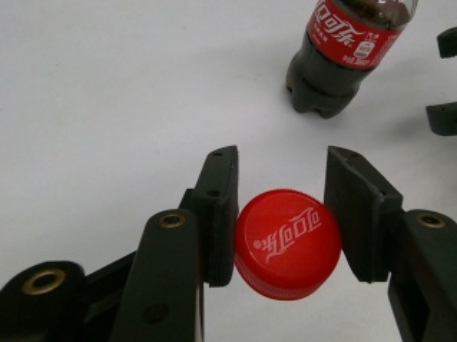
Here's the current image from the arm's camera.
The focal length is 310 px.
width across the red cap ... 3.0cm.
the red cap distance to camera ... 8.8cm.
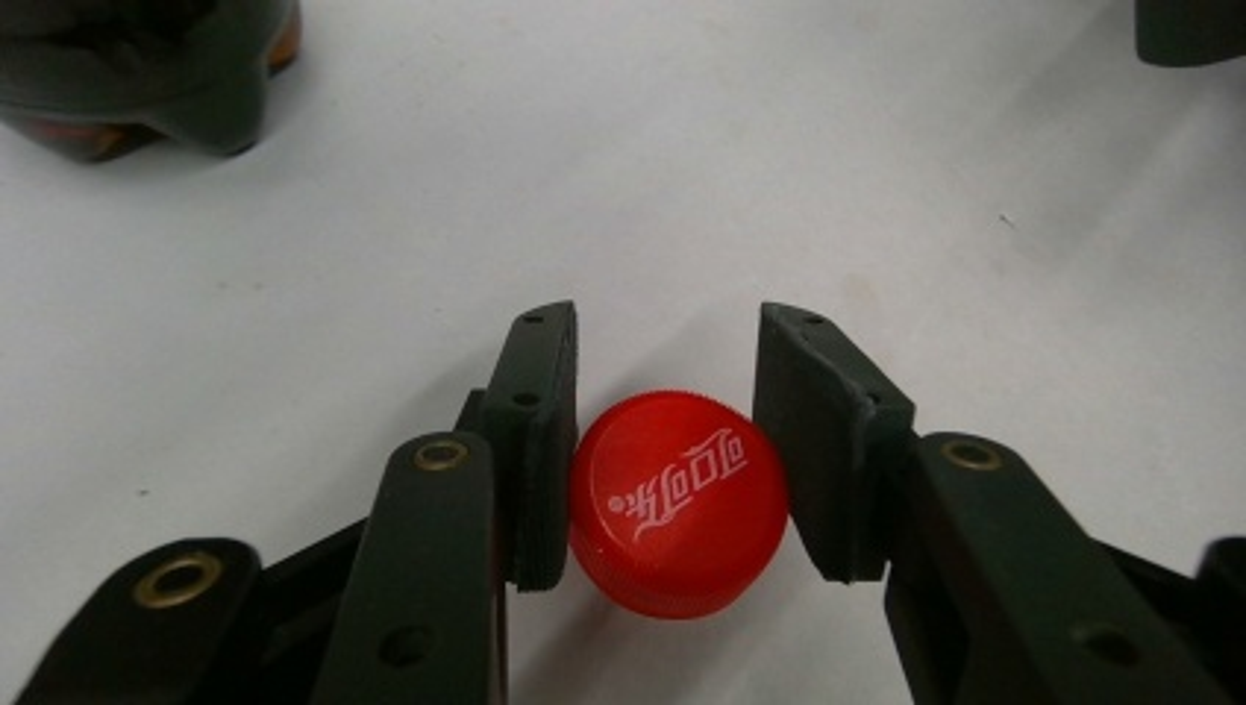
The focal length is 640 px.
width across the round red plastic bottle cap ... 3.0cm.
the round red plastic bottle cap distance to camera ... 8.6cm.
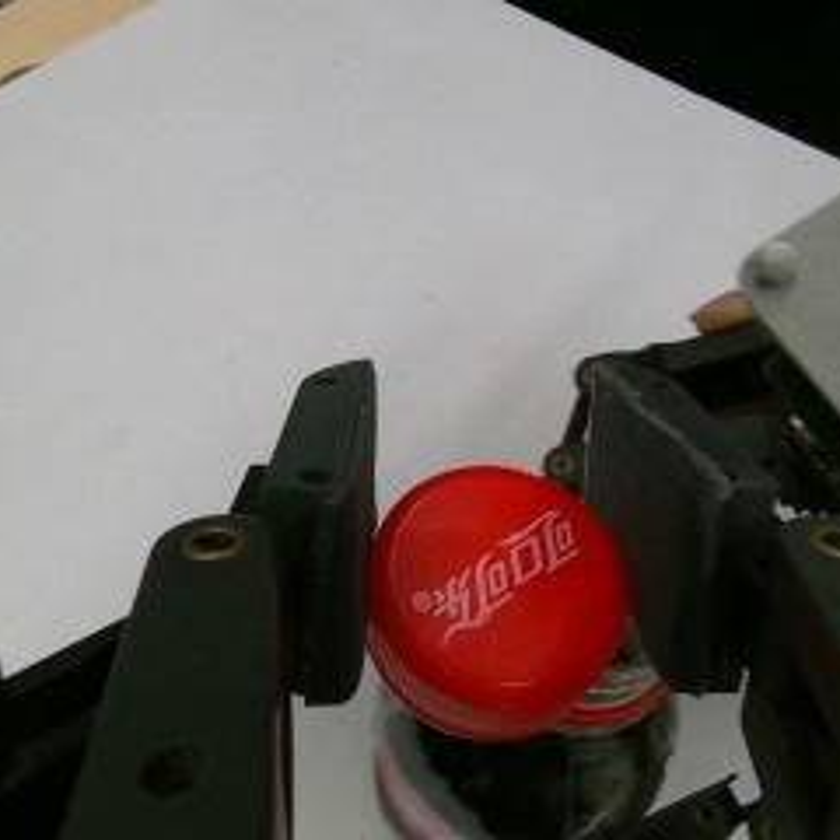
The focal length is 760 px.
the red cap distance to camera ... 8.9cm.
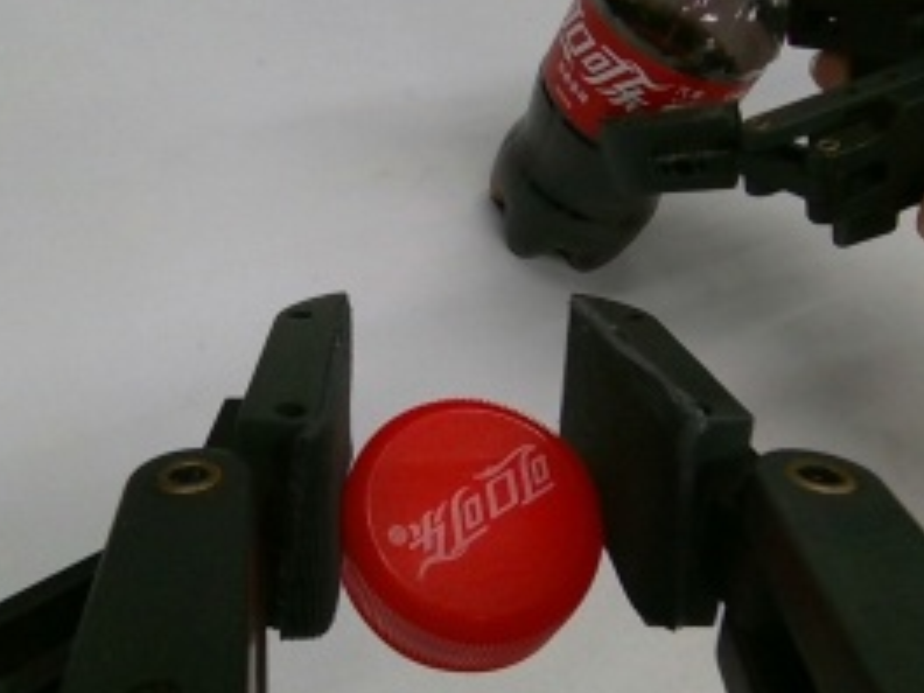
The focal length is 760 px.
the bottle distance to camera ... 22.8cm.
